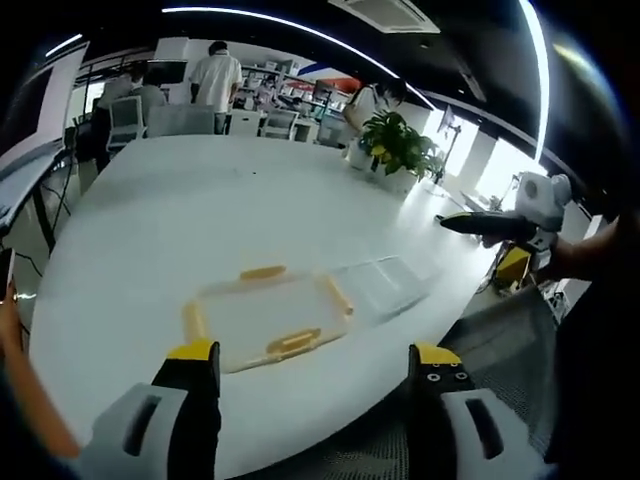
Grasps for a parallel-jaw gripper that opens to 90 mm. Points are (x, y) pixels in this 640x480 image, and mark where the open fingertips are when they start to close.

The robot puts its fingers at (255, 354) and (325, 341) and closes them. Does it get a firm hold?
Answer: Yes

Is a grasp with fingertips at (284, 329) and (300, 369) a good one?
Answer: Yes

